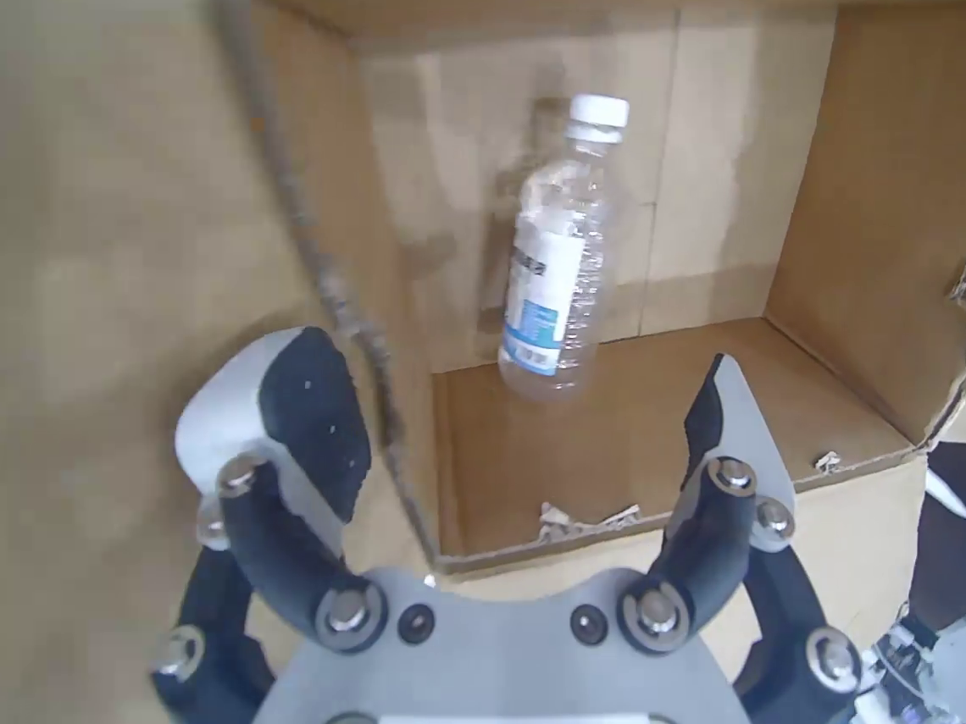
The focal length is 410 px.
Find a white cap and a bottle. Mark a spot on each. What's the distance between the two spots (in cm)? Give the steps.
White cap: at (599, 118), depth ≈ 19.9 cm
Bottle: at (569, 202), depth ≈ 21.8 cm
Offset in the image plane ≈ 3.8 cm
Depth offset = 21.8 - 19.9 = 1.9 cm
Straight-line distance = √(offset in the image plane² + depth offset²) = √(3.8² + 1.9²) = 4.2 cm
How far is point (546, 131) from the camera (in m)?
0.24
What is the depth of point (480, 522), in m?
0.22
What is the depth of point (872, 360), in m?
0.25
